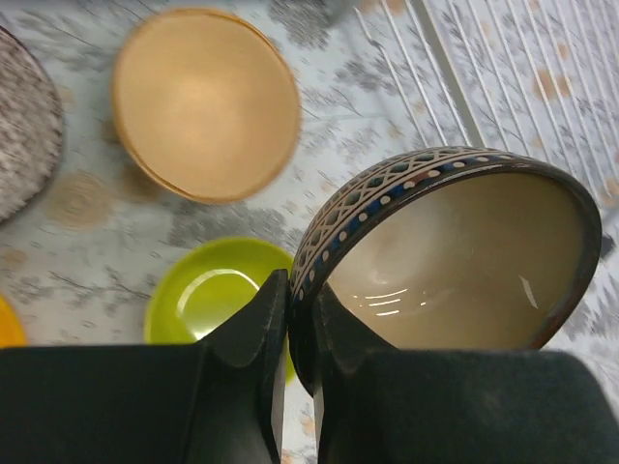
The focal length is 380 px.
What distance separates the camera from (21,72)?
0.187 metres

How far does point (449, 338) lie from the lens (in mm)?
175

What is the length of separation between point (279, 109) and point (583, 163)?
0.432 m

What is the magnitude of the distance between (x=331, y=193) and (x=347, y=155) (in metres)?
0.038

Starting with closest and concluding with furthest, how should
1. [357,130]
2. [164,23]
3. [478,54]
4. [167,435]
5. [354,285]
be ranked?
[167,435], [354,285], [164,23], [357,130], [478,54]

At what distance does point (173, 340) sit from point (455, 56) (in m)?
0.372

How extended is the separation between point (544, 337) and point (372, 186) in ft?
0.346

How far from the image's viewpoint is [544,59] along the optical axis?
1.437 ft

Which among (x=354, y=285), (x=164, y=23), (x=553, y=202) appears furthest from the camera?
(x=164, y=23)

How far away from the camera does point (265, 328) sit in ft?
0.292

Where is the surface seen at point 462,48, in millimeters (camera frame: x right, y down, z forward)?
(165, -192, 385)

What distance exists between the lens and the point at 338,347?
0.252ft

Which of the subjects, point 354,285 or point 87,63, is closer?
point 354,285

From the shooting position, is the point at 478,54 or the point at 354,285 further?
the point at 478,54

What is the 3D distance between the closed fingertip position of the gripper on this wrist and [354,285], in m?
0.032

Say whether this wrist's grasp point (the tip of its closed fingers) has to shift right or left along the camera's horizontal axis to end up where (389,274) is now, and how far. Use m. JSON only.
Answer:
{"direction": "right", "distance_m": 0.042}

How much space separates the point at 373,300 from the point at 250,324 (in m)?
0.098

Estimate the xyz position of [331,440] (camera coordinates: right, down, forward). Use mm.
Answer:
(5, 37, 68)

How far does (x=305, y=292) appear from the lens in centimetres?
10.9

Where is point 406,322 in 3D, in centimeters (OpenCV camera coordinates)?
(5.0, 4.1, 18.0)

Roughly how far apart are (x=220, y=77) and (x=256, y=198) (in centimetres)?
9.1

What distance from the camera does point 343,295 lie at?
0.164 metres

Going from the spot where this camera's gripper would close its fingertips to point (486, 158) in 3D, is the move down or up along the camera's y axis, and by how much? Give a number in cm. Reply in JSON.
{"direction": "up", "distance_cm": 4.1}

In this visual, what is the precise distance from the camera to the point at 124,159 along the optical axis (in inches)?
10.22

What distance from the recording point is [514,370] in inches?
1.28

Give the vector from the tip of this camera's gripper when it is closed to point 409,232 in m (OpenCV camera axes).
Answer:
(0.049, -0.019, 0.020)

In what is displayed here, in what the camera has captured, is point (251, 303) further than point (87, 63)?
No
